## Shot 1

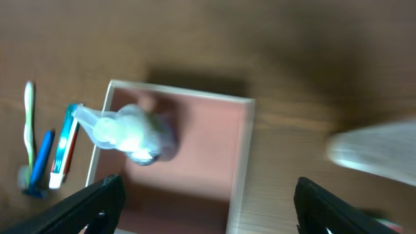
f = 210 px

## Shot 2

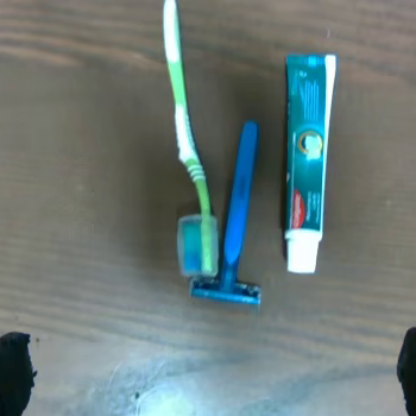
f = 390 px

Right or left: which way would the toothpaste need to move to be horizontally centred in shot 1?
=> right
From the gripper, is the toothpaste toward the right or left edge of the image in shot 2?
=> right
